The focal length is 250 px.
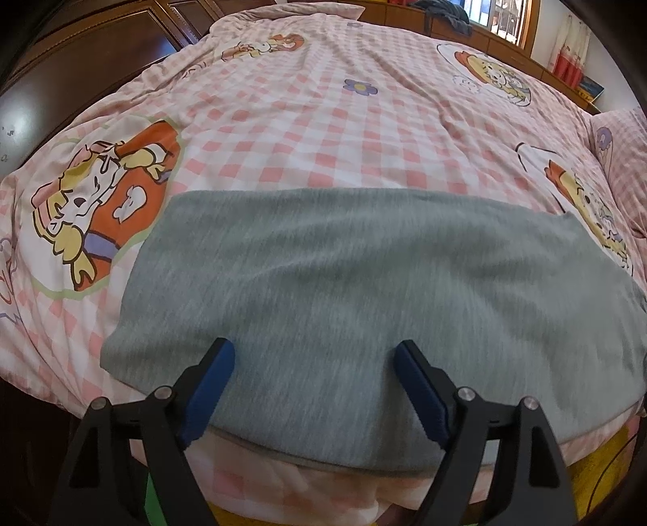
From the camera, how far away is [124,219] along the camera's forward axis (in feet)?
0.510

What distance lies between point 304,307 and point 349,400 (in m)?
0.049

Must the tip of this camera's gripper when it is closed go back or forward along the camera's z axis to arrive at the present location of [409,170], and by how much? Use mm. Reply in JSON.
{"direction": "forward", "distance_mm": 50}

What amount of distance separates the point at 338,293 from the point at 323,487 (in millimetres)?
99

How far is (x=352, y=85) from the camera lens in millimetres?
294

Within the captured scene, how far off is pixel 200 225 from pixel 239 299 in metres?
0.059

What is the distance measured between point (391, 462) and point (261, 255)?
124 millimetres

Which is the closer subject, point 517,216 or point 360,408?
point 360,408

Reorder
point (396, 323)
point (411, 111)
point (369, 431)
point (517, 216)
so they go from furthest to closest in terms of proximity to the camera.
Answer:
1. point (411, 111)
2. point (517, 216)
3. point (396, 323)
4. point (369, 431)

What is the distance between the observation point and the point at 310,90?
0.275 m

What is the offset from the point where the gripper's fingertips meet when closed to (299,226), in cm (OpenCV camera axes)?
(-0.7, -6.4, 1.0)

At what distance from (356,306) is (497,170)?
0.790 feet

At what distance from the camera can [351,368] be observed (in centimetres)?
10.6

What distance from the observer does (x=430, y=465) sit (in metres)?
0.083

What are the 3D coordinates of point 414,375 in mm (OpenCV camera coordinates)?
(40, 39, 86)

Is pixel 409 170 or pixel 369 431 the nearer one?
pixel 369 431

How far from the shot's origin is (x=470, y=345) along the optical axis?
11.0 centimetres

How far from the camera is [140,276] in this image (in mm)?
126

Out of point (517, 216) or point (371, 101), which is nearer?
point (517, 216)

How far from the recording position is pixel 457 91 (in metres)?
0.332

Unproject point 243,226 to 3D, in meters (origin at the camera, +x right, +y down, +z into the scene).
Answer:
(-0.042, -0.030, 0.142)

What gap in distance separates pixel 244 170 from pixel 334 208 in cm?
8.4

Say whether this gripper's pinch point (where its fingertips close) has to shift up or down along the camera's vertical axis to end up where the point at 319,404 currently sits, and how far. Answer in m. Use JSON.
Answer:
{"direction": "down", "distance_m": 0.021}

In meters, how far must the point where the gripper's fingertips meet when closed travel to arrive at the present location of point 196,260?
0.080

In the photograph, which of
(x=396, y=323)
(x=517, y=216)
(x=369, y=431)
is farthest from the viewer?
(x=517, y=216)

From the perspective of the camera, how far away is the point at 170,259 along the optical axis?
0.430 ft

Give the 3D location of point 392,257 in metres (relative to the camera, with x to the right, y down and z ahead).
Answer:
(0.043, -0.010, 0.129)
